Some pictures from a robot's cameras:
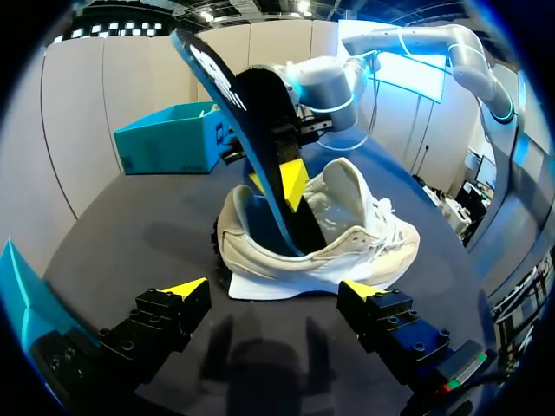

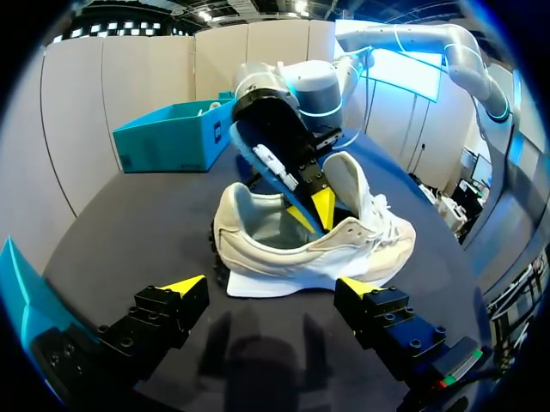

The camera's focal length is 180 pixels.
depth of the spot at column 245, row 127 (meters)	0.173
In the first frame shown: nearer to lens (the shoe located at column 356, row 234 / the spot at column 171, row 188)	shoe located at column 356, row 234
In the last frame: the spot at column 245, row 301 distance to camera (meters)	0.193
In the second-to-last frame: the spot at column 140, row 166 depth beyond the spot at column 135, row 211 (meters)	0.100
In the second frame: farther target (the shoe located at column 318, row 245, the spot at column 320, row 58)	spot at column 320, row 58
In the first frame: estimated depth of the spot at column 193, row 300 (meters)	0.085
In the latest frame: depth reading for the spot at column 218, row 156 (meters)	0.485
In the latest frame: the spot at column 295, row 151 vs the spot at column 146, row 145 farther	spot at column 146, row 145
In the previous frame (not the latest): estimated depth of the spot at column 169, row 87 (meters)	1.728
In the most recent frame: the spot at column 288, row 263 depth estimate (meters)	0.151
